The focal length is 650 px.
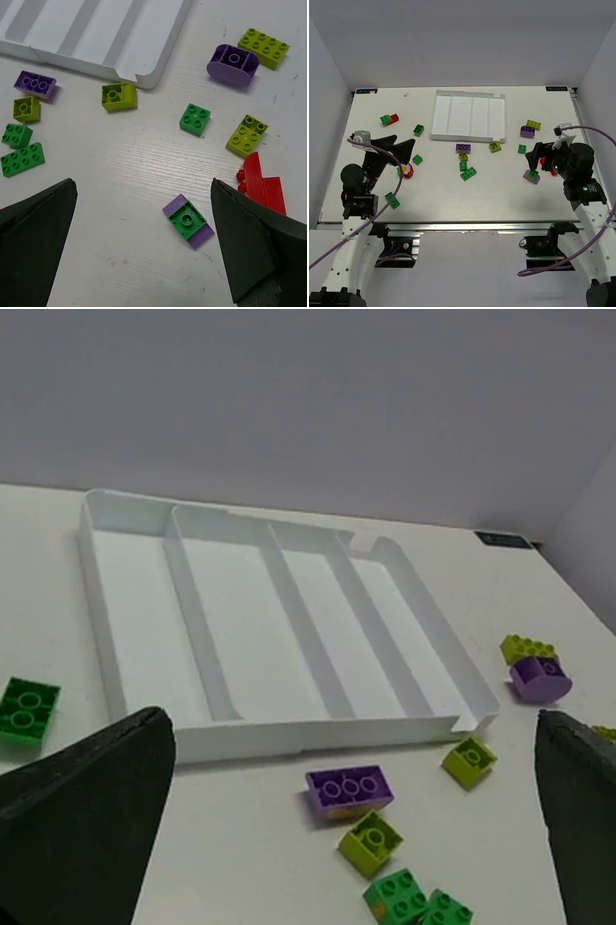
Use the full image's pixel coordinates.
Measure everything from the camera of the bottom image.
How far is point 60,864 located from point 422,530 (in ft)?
2.691

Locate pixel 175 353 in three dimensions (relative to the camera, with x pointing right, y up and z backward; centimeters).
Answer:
(-11.7, 23.6, -60.8)

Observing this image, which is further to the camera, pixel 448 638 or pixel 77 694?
pixel 448 638

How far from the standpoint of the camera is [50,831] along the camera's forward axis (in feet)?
0.319

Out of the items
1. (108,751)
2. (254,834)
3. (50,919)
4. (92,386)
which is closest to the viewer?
(50,919)

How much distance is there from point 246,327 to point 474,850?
50.1 cm

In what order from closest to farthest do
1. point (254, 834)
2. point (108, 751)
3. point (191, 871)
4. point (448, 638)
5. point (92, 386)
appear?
point (108, 751)
point (191, 871)
point (254, 834)
point (92, 386)
point (448, 638)

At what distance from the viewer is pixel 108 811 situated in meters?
0.117

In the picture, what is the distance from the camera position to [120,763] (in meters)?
0.123

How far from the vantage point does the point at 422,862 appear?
47.2 cm

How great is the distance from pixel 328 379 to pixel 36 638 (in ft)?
1.269

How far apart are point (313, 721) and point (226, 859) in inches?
4.58

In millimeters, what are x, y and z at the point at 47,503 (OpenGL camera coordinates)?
(-239, 103, -632)

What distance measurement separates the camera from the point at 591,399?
85.5 centimetres

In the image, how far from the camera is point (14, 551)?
0.567 m

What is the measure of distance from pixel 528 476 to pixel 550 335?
20.9 centimetres

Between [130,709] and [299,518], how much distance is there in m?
0.383

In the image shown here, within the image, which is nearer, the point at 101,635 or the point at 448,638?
the point at 101,635

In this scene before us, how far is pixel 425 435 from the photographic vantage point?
2.590ft

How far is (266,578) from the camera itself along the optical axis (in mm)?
662

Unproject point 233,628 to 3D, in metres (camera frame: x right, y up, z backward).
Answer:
(-0.065, -0.011, -0.589)

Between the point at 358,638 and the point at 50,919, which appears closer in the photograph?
the point at 50,919

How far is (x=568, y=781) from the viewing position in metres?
0.115
